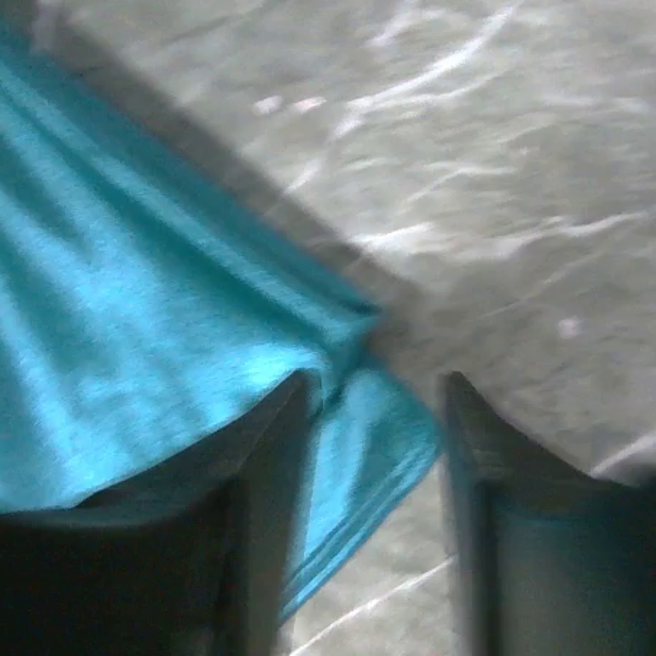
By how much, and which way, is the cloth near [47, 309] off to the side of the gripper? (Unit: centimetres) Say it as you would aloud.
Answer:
left: ten centimetres
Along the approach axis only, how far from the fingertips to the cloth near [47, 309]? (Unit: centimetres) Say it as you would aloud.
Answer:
four centimetres
